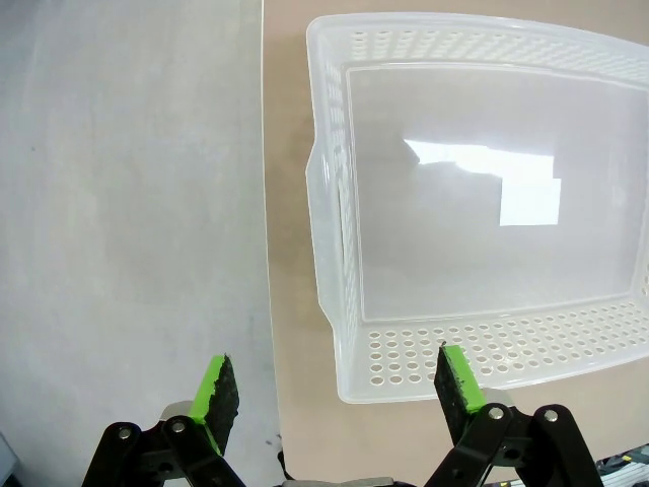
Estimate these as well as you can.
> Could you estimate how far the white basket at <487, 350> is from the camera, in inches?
Approx. 9.1 inches
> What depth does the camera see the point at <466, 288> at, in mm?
Approx. 260 millimetres
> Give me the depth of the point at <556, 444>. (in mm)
Approx. 72 millimetres
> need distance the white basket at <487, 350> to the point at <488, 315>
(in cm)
Approx. 4.1 centimetres
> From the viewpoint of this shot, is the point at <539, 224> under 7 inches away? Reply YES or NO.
NO
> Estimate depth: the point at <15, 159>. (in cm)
Approx. 103.6 centimetres
